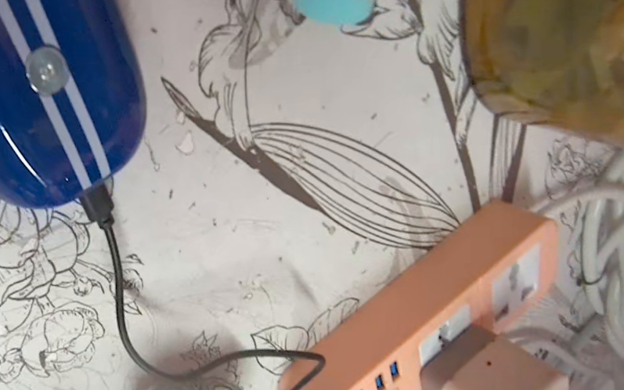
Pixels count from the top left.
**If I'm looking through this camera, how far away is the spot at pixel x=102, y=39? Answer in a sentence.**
The spot at pixel x=102, y=39 lies at roughly 133 millimetres from the camera.

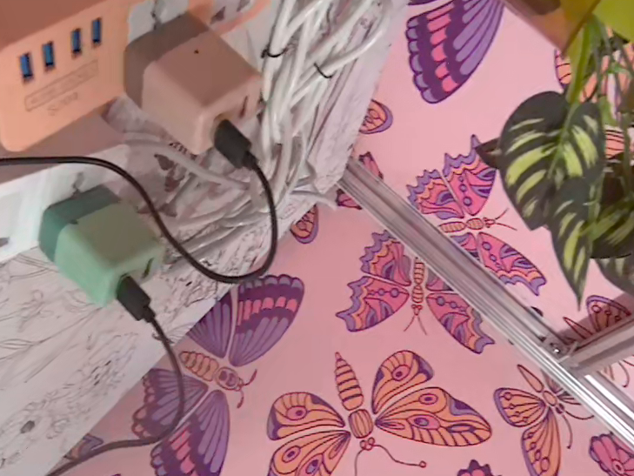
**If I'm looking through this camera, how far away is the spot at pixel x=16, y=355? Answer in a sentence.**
The spot at pixel x=16, y=355 lies at roughly 391 millimetres from the camera.

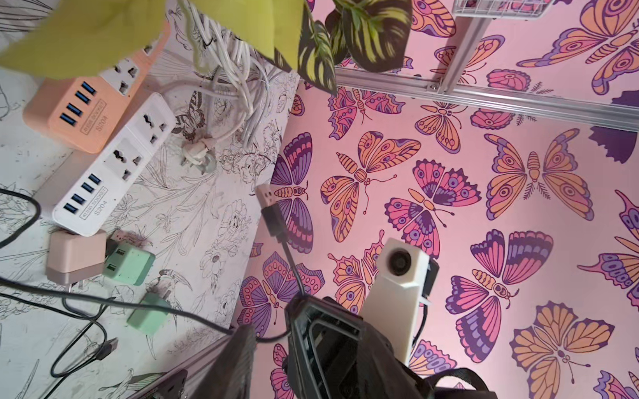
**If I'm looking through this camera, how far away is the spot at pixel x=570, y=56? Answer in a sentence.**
The spot at pixel x=570, y=56 lies at roughly 529 millimetres from the camera.

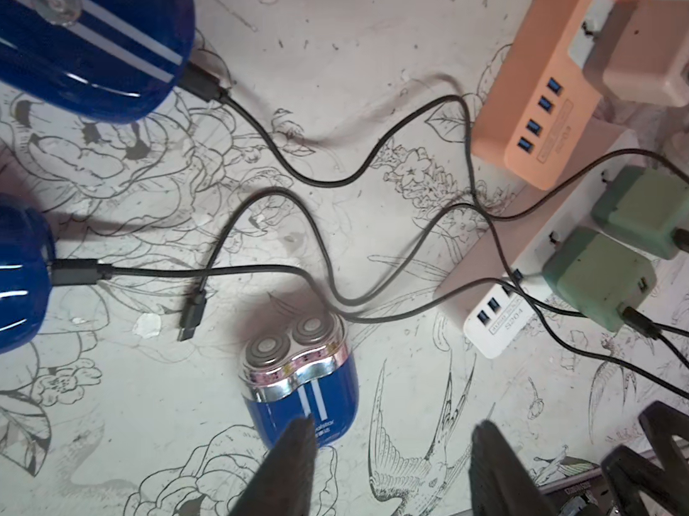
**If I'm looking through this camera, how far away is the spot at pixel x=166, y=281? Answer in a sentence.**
The spot at pixel x=166, y=281 lies at roughly 202 millimetres from the camera.

